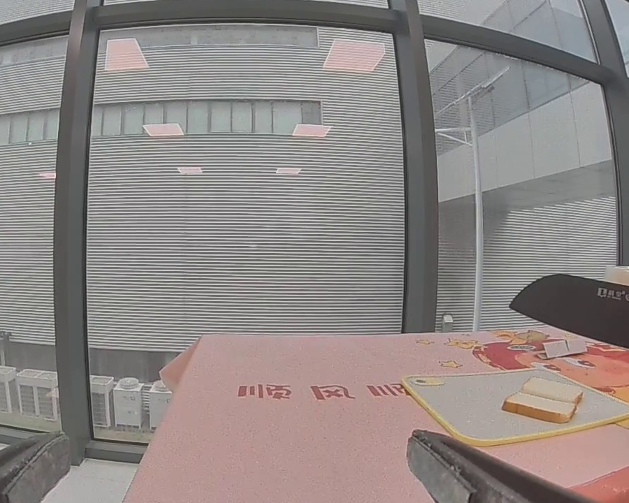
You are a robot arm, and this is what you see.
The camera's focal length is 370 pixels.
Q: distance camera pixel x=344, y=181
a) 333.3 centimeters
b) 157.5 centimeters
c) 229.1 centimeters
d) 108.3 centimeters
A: b
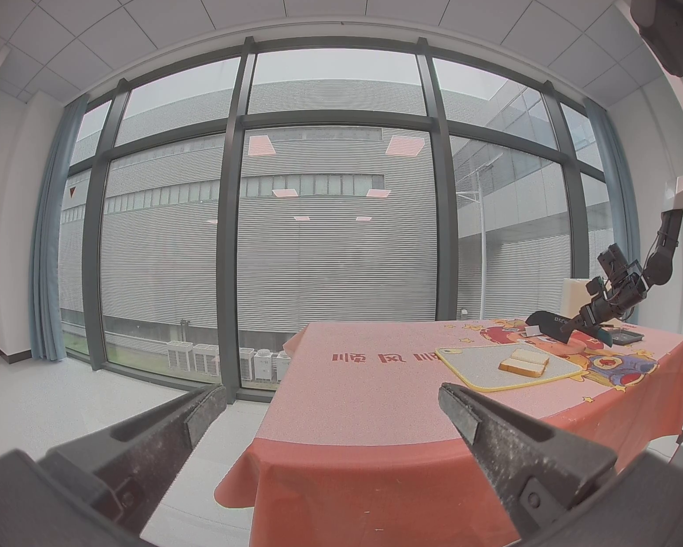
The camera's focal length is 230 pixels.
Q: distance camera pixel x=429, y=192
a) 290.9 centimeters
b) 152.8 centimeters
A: b
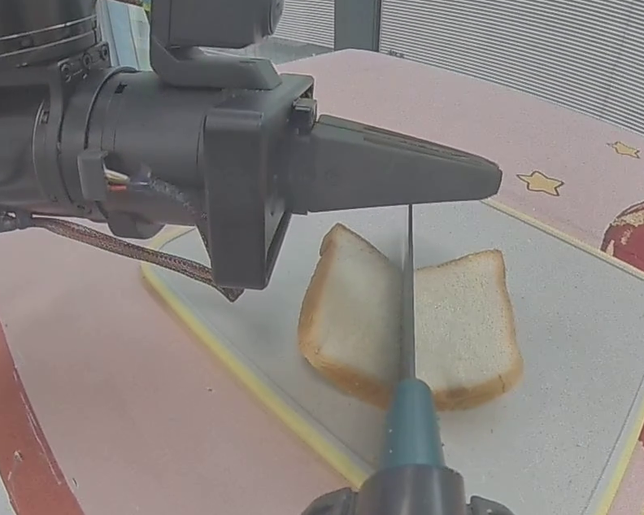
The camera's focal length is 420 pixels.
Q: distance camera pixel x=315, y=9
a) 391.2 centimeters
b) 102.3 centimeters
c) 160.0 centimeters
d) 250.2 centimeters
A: c
